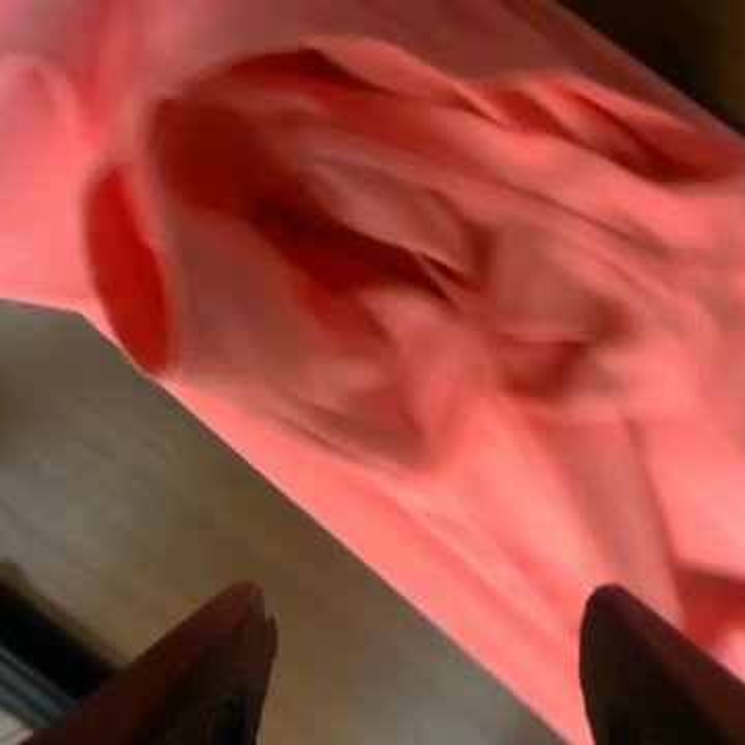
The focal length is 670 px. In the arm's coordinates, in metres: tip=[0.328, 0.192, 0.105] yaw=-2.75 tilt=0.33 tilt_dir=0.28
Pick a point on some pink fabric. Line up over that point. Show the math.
Pink fabric: pixel (576, 361)
Going straight down, the gripper lands at: (542, 370)
Error right in the image ≈ 0.009 m
Error up in the image ≈ 0.003 m
Image right, in the arm's axes = (cos(yaw), sin(yaw)) = (cos(-2.75), sin(-2.75)) = (-0.924, -0.382)
Image up, in the arm's axes = (-sin(yaw), cos(yaw)) = (0.382, -0.924)
Move = error right × image right + error up × image up = 0.009 × (-0.924, -0.382) + 0.003 × (0.382, -0.924) = (-0.007, -0.006) m
Target = tip + move = (0.328, 0.192) + (-0.007, -0.006) = (0.321, 0.186) m
Length of the move = √((-0.007)² + (-0.006)²) = 0.009 m
Lined up before moving (within 0.02 m)? 0.009 < 0.02, so yes
